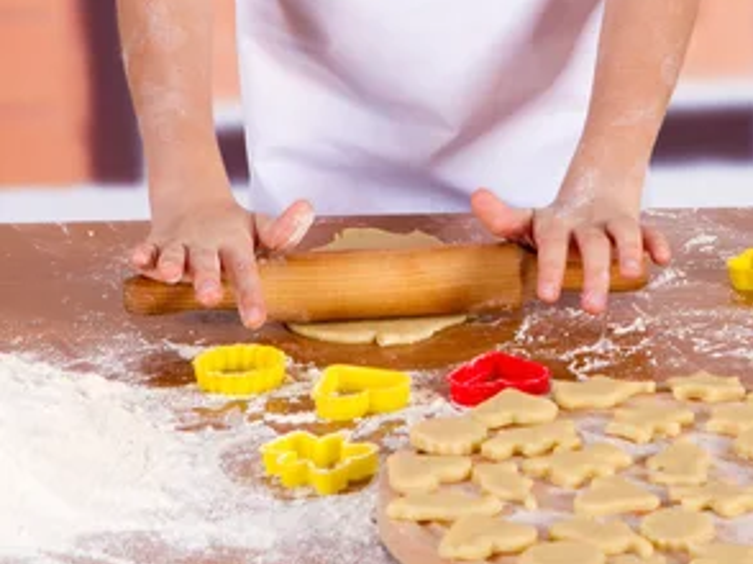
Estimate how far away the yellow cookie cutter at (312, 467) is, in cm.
150.9
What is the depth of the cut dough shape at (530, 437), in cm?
148.9
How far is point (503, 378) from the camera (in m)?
1.599
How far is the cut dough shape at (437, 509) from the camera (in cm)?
142.1
